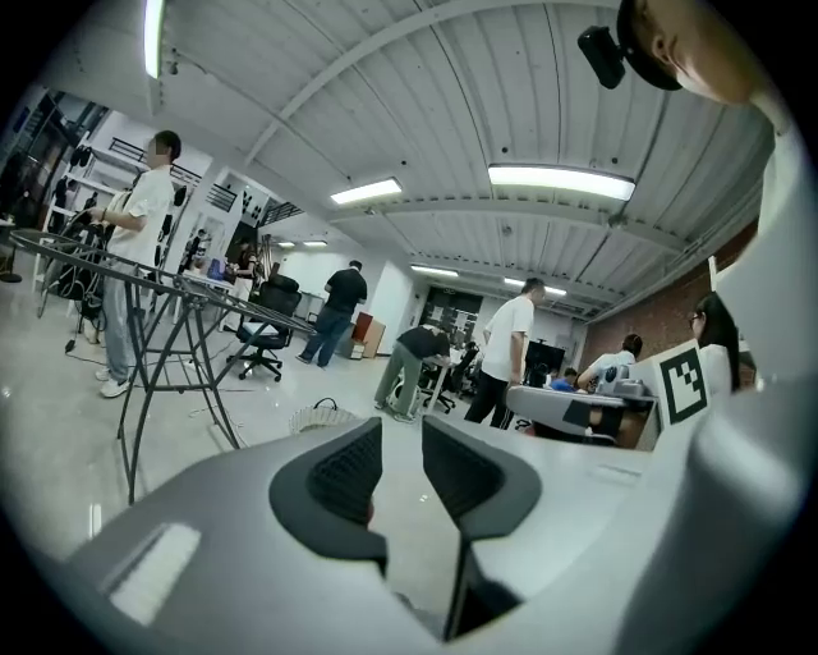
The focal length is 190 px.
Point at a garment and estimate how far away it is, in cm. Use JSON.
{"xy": [401, 360], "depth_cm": 198.3}
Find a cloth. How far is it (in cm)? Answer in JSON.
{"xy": [348, 285], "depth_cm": 273.0}
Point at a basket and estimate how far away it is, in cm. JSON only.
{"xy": [313, 417], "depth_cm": 101.1}
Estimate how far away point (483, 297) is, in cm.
475.9
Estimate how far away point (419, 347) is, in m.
1.906
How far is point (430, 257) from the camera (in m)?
4.750
